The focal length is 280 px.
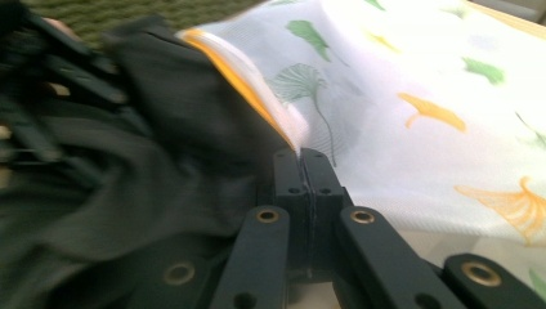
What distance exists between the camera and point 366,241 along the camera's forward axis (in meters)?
0.062

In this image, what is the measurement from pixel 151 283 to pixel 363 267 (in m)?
0.041

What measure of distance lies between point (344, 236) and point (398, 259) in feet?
0.047

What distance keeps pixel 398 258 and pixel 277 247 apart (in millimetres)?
25

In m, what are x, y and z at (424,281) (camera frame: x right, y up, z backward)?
(0.027, -0.023, -0.050)

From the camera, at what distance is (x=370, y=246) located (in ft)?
0.197

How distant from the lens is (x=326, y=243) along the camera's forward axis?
3.10 inches

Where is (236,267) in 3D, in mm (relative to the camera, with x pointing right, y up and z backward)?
(-7, -22, -54)

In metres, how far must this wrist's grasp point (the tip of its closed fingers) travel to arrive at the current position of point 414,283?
0.067

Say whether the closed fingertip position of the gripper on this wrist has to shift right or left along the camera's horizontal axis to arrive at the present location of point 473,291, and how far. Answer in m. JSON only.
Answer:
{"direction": "right", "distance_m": 0.027}

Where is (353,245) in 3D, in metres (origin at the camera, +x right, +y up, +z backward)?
(0.018, -0.020, -0.063)

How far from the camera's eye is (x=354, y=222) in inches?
2.68

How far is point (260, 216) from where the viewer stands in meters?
0.071

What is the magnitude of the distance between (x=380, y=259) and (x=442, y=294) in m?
0.012

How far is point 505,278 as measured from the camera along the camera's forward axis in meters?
0.051

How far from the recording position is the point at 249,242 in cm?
6.1

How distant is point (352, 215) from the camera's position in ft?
0.232

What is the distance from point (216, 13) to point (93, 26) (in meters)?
0.150

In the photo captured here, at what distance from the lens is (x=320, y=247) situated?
7.8cm

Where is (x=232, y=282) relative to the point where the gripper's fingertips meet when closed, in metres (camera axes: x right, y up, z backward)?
(-0.016, -0.017, 0.062)
